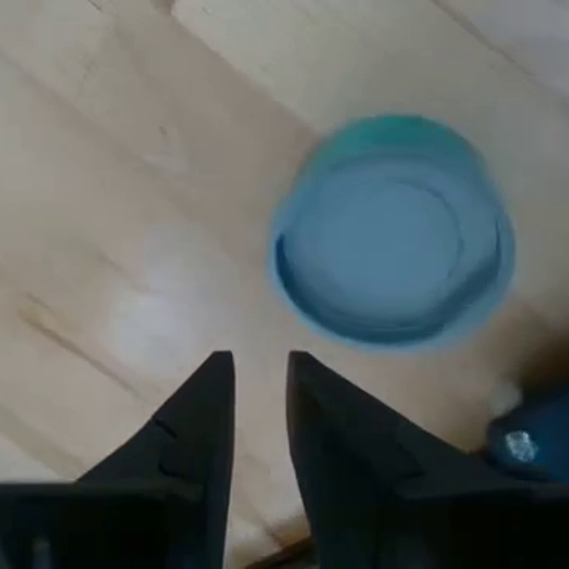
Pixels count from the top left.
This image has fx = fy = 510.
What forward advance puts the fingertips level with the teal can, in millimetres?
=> 39 mm from the fingertips.
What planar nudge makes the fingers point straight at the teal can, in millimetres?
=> You'd go 38 mm to the right and 15 mm up.
